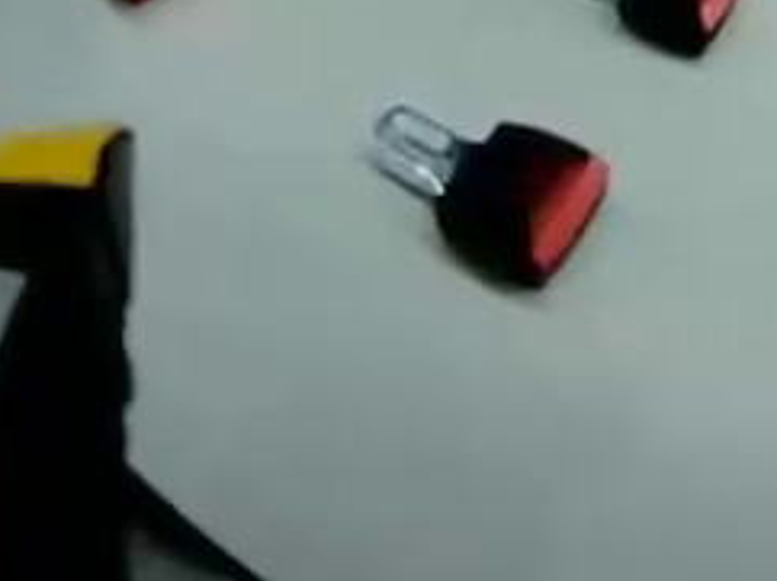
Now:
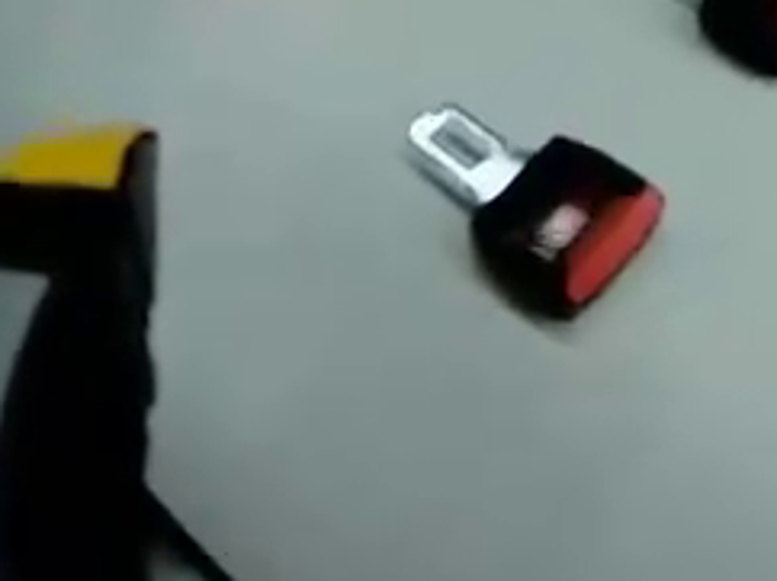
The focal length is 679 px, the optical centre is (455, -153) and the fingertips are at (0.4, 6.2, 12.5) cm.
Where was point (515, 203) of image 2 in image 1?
[472, 187]
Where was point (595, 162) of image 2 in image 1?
[541, 141]
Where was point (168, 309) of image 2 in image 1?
[144, 310]
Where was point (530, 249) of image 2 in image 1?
[492, 225]
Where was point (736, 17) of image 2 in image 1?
[653, 7]
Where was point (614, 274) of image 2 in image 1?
[574, 240]
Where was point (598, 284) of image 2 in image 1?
[561, 250]
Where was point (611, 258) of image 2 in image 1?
[569, 225]
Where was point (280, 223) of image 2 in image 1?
[252, 228]
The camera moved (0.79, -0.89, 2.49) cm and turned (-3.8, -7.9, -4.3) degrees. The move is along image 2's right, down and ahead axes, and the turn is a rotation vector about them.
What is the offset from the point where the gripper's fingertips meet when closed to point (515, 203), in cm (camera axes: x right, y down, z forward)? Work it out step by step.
In image 1: (472, 187)
Lens distortion: too large to triangulate
Estimated depth ≈ 18.8 cm
Right of the camera ≈ 1.8 cm
Down from the camera ≈ 11.0 cm
Offset = (right, down, depth) − fingertips = (1.8, 11.0, 18.8) − (0.4, 6.2, 12.5) = (1.4, 4.8, 6.3) cm
Would closing now pinch that exact spot? no
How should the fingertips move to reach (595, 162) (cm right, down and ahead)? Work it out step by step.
In image 1: (541, 141)
Lens distortion: too large to triangulate
Estimated depth ≈ 19.5 cm
Right of the camera ≈ 4.4 cm
Down from the camera ≈ 9.9 cm
Offset = (right, down, depth) − fingertips = (4.4, 9.9, 19.5) − (0.4, 6.2, 12.5) = (4.0, 3.7, 7.0) cm
Would closing now pinch that exact spot? no
